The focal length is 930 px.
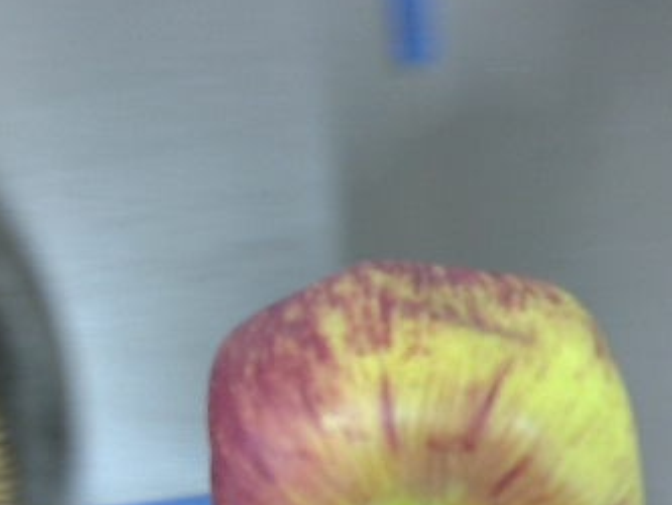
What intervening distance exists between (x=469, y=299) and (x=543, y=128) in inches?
5.91

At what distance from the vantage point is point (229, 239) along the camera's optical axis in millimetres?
261

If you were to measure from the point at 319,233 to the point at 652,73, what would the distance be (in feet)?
0.324

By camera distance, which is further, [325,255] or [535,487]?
[325,255]

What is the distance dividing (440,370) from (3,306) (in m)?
0.190

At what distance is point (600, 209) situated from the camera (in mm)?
259

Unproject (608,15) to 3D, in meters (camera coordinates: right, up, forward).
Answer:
(0.072, 0.063, 0.252)

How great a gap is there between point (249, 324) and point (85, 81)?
15.3cm

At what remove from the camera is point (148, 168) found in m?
0.258

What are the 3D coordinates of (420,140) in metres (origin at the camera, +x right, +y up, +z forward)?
(0.023, 0.030, 0.256)

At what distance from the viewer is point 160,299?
0.263 meters

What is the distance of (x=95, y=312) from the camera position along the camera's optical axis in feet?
0.866

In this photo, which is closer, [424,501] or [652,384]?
[424,501]

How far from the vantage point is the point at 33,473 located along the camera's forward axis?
0.270 metres

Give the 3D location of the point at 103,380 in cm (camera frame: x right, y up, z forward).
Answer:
(-6.7, -3.7, 26.6)

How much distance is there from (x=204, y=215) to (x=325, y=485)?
0.164 metres

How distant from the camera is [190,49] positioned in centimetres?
25.4

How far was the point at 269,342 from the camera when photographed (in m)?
0.116

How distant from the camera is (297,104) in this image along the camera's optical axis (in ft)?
0.837

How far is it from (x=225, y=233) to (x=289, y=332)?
0.148 meters

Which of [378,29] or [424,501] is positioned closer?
[424,501]
